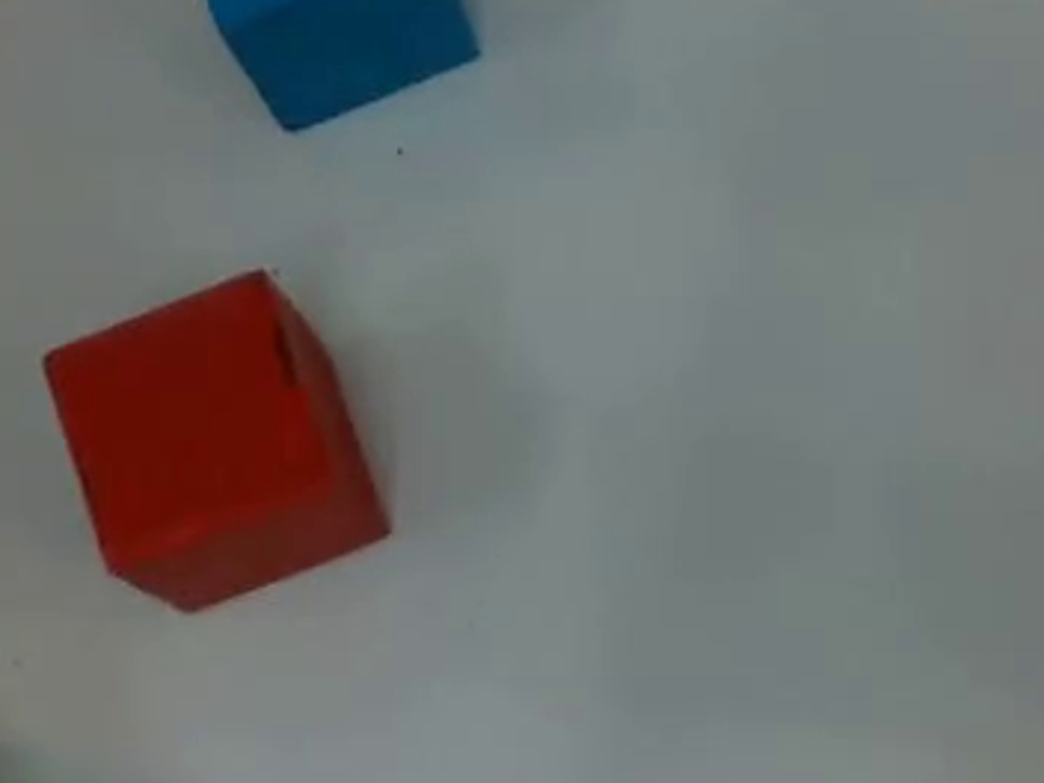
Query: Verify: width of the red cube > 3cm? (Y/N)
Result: Y
